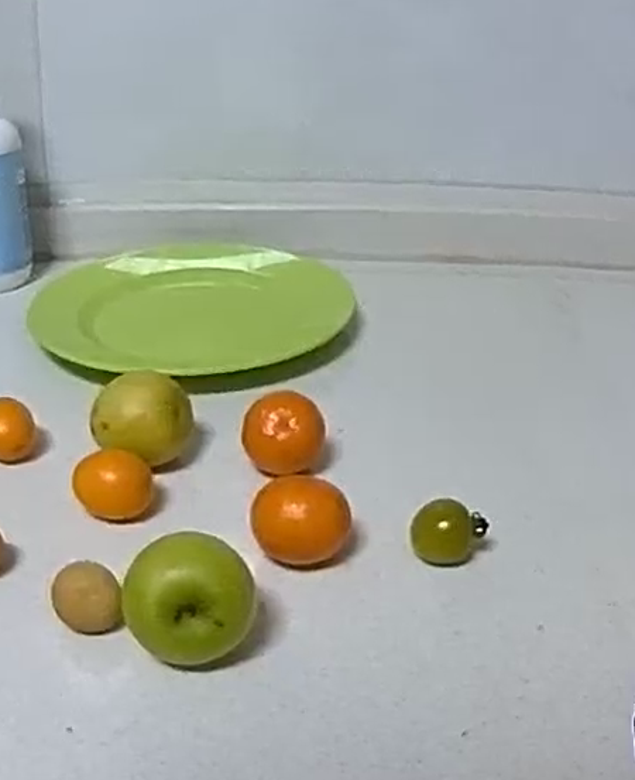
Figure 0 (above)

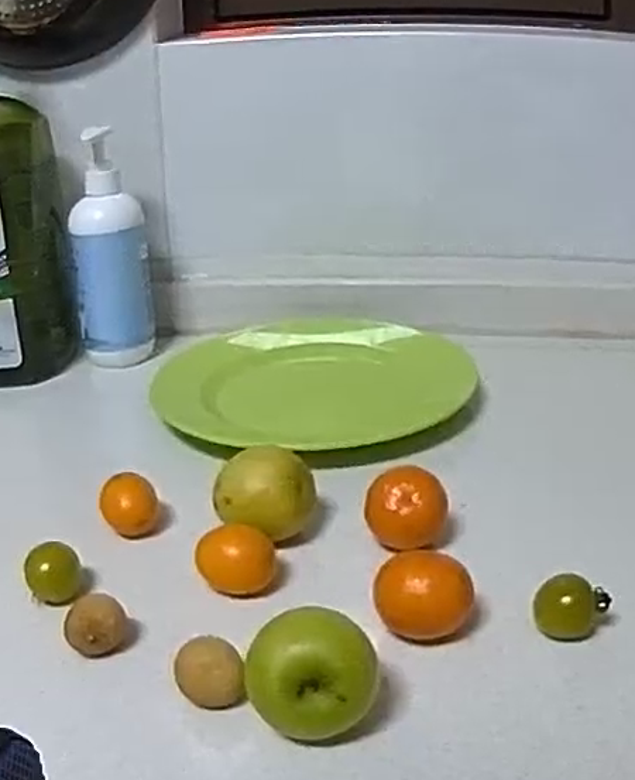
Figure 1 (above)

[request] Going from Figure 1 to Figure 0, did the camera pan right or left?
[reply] right
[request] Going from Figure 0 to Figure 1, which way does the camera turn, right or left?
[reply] left
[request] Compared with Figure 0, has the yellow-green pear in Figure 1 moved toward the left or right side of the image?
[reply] right
